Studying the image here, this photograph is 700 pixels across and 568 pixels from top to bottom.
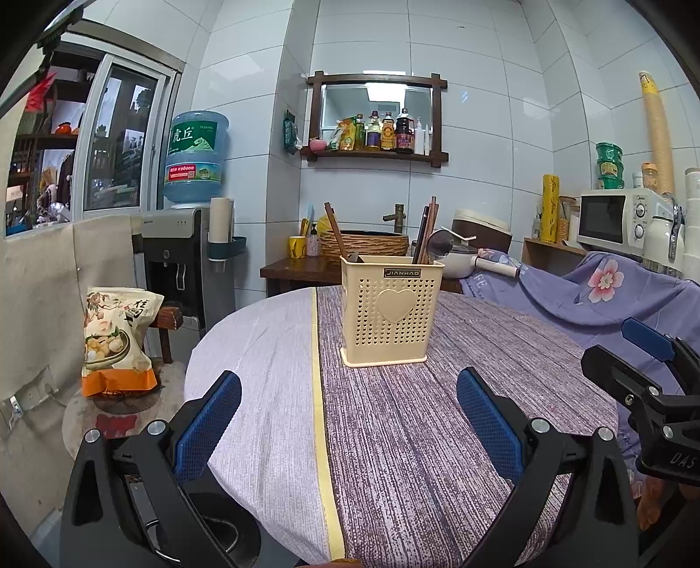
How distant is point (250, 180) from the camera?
1018 mm

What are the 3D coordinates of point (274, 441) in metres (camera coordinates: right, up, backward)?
(-0.075, -0.149, -0.233)

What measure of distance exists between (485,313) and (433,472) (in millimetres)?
518

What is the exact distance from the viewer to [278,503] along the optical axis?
16.2 cm

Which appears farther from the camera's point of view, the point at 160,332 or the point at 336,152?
the point at 336,152

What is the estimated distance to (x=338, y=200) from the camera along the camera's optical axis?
54.34 inches

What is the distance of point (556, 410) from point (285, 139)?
130.6cm

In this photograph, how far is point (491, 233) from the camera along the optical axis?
3.530ft

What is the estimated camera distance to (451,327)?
545 millimetres

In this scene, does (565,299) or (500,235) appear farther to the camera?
(500,235)

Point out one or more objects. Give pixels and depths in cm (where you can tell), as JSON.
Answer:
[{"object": "cream perforated utensil holder", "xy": [386, 312], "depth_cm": 36.8}, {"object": "round table", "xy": [393, 415], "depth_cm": 28.5}, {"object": "snack bag", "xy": [116, 341]}, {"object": "yellow band", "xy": [317, 372]}, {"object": "water dispenser", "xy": [188, 261]}]

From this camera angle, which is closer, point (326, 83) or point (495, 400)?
point (495, 400)

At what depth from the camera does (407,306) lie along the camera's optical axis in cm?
37.0

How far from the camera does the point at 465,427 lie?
0.256 meters

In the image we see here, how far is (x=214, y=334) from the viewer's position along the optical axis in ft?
1.486

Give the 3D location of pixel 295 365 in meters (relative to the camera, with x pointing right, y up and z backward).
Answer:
(-0.080, -0.105, -0.382)

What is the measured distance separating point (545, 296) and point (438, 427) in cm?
79.9

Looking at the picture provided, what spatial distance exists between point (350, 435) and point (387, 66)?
1697 mm
